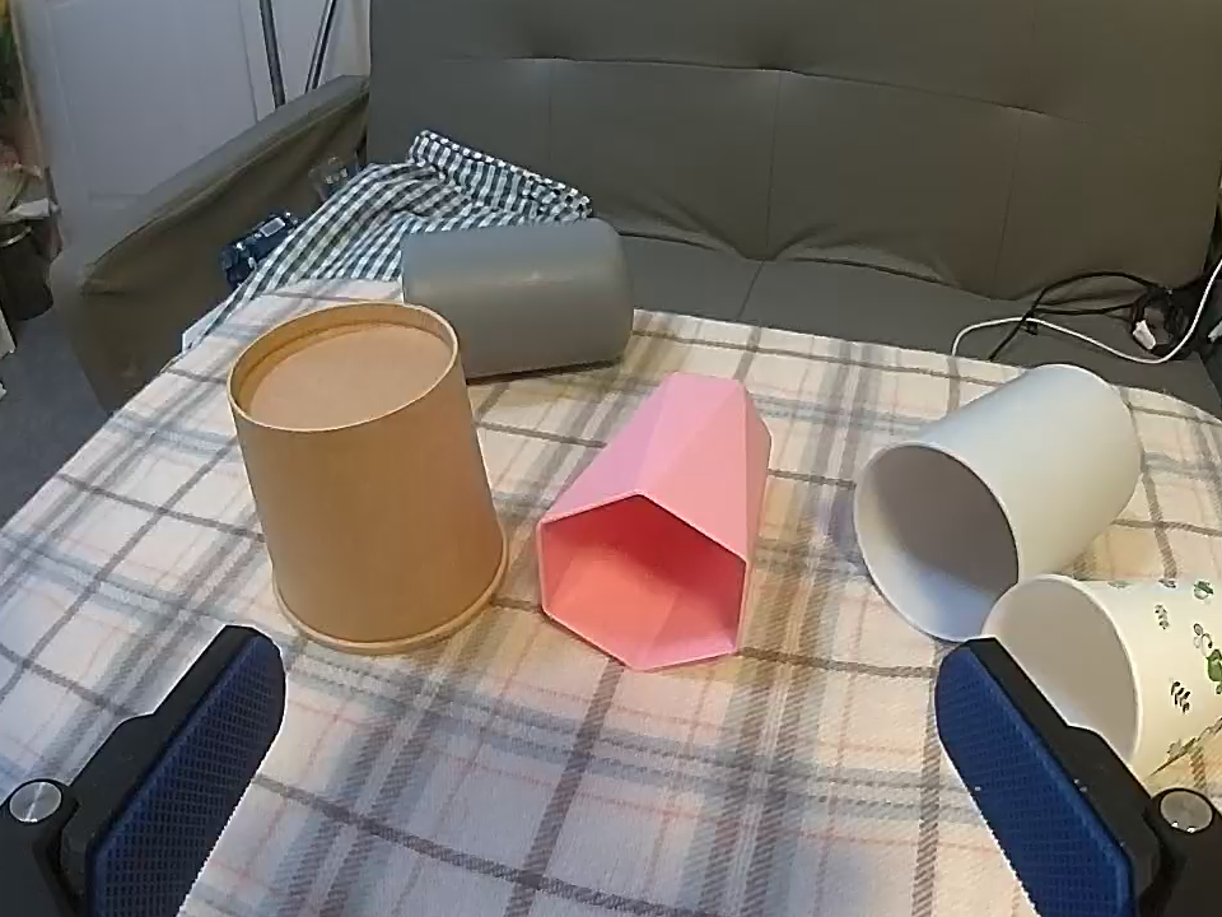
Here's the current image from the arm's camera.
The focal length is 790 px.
<question>Before I go further, how long is the tan cardboard cup seen at (367, 479)? Report lengths in millimetres.</question>
<answer>118mm</answer>
<question>The grey cup seen at (519, 301) and the tan cardboard cup seen at (367, 479): distance? Report lengths in millimetres.</question>
<answer>148mm</answer>
<question>How far away from the viewer does the tan cardboard cup seen at (367, 479) sit? Report lengths in millimetres.</question>
<answer>210mm</answer>
